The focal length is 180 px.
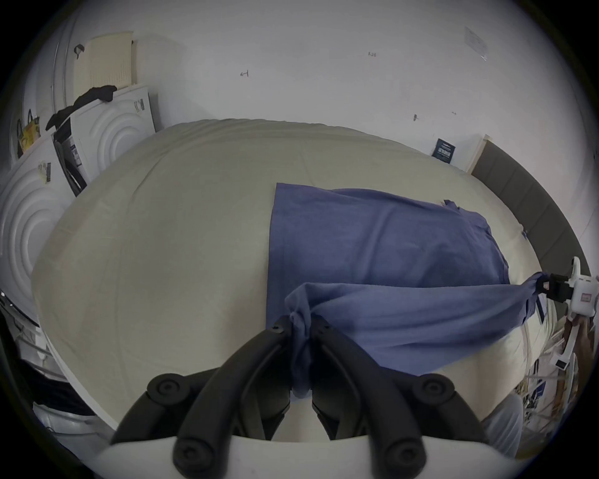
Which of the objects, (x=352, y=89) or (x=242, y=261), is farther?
(x=352, y=89)

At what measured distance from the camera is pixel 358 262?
0.795 feet

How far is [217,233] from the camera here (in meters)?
0.254

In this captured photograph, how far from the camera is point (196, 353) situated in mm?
147

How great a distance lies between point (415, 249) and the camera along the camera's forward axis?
26.7cm

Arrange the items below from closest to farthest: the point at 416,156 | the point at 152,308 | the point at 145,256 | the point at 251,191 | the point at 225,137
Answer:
the point at 152,308
the point at 145,256
the point at 251,191
the point at 225,137
the point at 416,156

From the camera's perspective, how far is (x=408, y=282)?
8.76 inches

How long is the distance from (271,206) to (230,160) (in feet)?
0.732

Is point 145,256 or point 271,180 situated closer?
point 145,256

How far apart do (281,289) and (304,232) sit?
3.85 inches

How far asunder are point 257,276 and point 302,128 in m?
0.686

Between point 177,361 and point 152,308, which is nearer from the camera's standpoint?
point 177,361

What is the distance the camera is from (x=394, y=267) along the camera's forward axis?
24.0 cm

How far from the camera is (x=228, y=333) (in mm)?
169

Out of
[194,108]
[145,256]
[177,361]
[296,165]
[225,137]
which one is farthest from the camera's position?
[194,108]

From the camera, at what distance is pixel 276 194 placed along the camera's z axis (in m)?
0.317

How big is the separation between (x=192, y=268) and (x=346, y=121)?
1.008 m

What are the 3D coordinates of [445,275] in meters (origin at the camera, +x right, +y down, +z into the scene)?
(0.246, 0.060, 0.230)

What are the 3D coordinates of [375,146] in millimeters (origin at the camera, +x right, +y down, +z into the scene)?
(305, -379, 614)

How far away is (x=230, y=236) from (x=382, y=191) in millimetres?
313

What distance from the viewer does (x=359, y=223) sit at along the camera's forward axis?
29.7 centimetres

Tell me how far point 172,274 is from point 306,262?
0.616ft

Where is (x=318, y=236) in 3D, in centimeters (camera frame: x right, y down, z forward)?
(2.8, -0.6, 26.8)
